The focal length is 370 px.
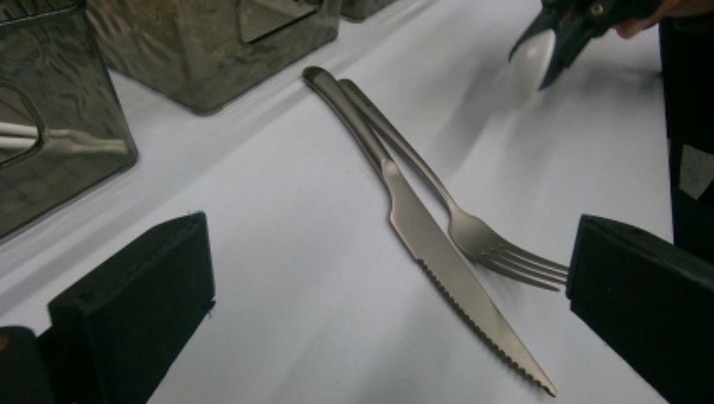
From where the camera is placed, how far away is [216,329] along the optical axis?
0.139 meters

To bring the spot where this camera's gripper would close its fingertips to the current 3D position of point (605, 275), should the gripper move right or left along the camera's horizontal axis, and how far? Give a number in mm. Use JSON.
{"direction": "right", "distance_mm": 42}

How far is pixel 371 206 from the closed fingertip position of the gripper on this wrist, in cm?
7.6

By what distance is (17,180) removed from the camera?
0.145 m

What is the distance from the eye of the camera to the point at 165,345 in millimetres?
69

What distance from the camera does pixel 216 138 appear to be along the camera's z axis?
20.8cm

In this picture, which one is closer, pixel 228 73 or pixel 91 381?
pixel 91 381

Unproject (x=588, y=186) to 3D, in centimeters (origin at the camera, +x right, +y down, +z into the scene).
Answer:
(14.1, -1.0, 22.2)

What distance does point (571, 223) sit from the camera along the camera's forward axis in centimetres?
19.9

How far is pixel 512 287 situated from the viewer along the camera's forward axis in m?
0.167

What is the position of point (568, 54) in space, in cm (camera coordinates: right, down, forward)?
(12.5, -8.8, 21.5)

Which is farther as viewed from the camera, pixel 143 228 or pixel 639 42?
pixel 639 42

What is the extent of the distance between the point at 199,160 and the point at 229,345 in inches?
4.06

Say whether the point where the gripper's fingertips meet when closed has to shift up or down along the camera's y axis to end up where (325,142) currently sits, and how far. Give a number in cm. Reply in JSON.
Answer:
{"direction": "up", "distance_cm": 4.3}

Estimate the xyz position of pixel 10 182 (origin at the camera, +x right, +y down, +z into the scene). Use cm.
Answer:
(-13.7, -0.8, 14.3)

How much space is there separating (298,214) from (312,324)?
56 millimetres

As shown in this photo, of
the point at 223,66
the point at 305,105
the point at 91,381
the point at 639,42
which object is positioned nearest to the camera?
the point at 91,381

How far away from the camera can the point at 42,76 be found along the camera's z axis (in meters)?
0.136

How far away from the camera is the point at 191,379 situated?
127mm

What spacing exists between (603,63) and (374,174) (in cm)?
28.4

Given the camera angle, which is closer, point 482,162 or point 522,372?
point 522,372

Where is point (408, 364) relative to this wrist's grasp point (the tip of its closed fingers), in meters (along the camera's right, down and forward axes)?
(0.010, 0.054, 0.026)

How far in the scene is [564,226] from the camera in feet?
0.647

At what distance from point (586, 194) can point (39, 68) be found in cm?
27.2

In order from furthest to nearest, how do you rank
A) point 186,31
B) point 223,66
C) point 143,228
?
point 223,66, point 186,31, point 143,228

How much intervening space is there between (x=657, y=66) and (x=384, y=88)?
11.44 inches

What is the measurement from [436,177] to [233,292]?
124 mm
